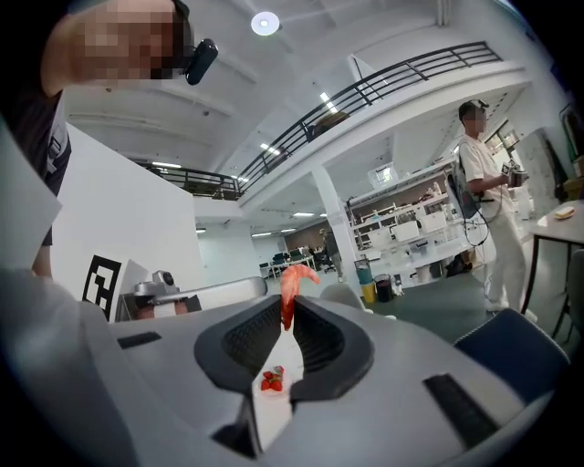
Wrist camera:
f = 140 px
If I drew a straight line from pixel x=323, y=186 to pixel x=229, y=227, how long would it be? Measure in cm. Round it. 374 cm
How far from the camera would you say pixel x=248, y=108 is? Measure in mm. The depth is 3271 mm.
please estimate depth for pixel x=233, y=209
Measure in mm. Roughly 3526 mm.
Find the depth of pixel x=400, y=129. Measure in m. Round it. I'd say 1.48 m.
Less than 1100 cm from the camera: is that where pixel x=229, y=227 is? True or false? true
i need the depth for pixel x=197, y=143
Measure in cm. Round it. Somewhere near 419 cm.
